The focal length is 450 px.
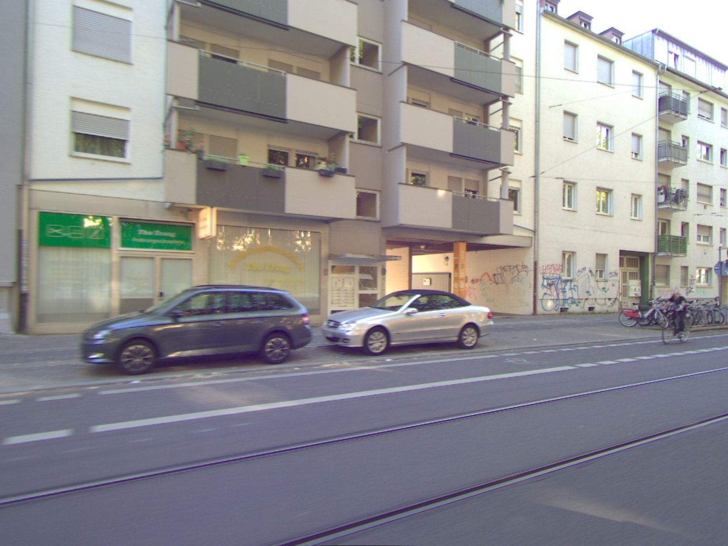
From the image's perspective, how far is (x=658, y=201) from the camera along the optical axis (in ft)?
87.9

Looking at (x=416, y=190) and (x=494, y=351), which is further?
(x=416, y=190)

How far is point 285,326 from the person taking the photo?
29.5 feet

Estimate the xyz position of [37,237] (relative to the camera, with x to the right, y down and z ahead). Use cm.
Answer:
(-860, -89, 1182)

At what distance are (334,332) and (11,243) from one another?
8661mm

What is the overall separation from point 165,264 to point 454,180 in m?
12.1

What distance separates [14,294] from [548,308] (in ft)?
69.2

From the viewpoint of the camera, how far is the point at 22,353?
9.18 meters

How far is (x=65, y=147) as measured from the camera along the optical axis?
39.7 feet

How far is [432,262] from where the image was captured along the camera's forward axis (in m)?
27.8

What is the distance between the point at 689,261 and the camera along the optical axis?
29752 mm

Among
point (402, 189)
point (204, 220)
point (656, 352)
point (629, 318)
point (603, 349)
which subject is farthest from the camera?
point (629, 318)

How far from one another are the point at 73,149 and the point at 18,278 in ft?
12.1

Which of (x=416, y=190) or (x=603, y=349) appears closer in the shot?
(x=603, y=349)

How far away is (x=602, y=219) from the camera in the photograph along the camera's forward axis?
24.4 m

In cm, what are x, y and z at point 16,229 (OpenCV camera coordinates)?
(-892, -108, 1149)

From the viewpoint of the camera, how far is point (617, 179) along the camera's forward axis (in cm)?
2518

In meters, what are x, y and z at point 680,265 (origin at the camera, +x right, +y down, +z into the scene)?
(20.85, -0.48, 29.50)

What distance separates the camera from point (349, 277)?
16532 mm

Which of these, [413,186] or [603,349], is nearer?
[603,349]

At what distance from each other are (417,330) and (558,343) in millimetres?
4723

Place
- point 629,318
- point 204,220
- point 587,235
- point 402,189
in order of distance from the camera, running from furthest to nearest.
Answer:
point 587,235 > point 629,318 > point 402,189 > point 204,220

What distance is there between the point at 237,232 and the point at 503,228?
10748 mm
